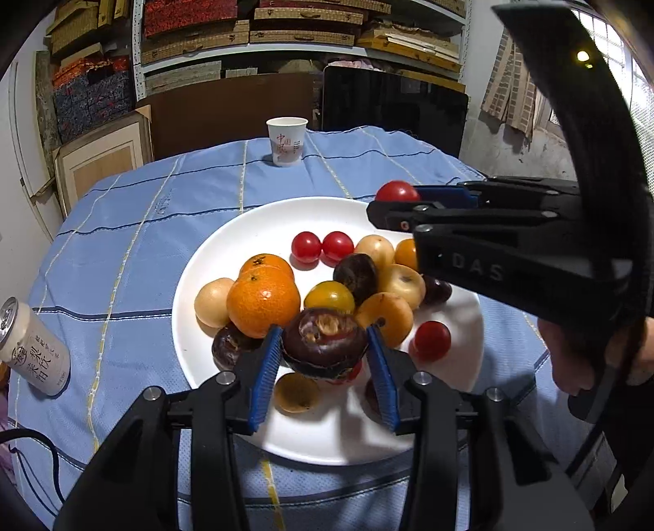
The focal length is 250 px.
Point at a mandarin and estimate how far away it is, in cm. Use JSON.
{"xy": [264, 297], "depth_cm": 14.0}
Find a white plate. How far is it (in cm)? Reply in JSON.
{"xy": [337, 432], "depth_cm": 13.8}
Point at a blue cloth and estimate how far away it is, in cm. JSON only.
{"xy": [112, 268], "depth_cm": 22.9}
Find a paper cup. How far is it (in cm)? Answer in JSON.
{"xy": [285, 131], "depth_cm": 37.1}
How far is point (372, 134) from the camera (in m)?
0.57
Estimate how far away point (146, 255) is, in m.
0.25
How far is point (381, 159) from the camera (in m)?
0.47
